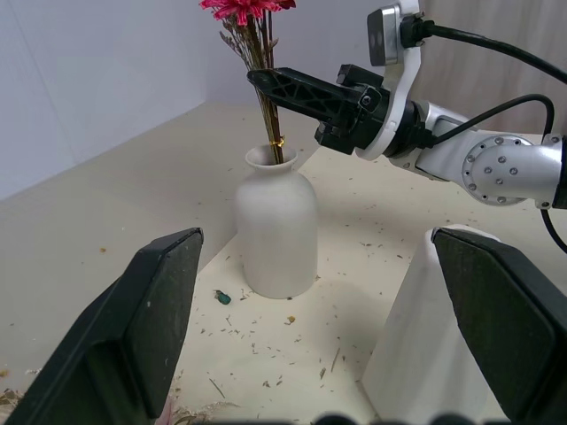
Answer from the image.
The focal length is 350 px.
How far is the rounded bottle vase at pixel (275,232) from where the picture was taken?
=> Around 11.8in.
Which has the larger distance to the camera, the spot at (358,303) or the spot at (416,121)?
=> I'd go with the spot at (358,303).
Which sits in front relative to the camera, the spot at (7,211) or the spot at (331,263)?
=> The spot at (331,263) is in front.
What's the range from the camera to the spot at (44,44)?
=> Depth: 22.3in.
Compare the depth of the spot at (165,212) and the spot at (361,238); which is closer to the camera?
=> Pretty sure it's the spot at (361,238).
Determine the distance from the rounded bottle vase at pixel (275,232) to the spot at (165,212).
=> 10.1in or so.
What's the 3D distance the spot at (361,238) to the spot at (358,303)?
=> My estimate is 4.0in.
